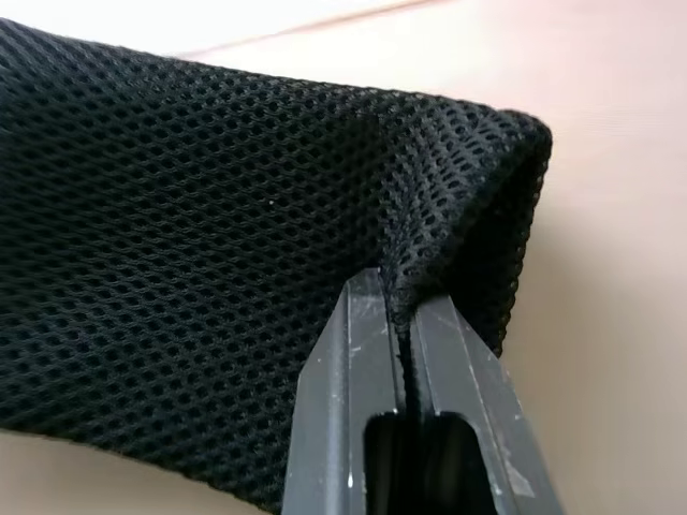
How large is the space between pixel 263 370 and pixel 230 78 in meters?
0.07

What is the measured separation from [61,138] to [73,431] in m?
0.06

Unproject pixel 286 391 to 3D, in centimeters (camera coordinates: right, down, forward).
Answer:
(-1.1, 2.6, 8.2)

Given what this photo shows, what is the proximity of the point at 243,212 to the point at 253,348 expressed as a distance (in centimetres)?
3.0

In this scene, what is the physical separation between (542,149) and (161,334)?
8.2 centimetres

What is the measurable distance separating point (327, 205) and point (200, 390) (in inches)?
1.83

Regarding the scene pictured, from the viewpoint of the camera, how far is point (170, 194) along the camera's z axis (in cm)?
9.6

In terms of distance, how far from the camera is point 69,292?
0.09 meters

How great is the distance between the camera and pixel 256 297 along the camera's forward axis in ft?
0.30

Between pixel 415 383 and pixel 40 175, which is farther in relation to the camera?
pixel 40 175

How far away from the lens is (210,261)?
94 millimetres

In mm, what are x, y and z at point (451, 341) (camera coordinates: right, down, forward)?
(16, 13, 64)

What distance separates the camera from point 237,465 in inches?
2.94

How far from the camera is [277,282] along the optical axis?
0.09 metres

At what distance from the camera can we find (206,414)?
0.258ft

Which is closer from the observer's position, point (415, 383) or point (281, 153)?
point (415, 383)

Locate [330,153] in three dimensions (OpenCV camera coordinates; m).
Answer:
(-0.003, -0.024, 0.096)

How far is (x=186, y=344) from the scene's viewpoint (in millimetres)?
85

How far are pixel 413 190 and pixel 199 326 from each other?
5.2cm

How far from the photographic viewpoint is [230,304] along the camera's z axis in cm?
9.0
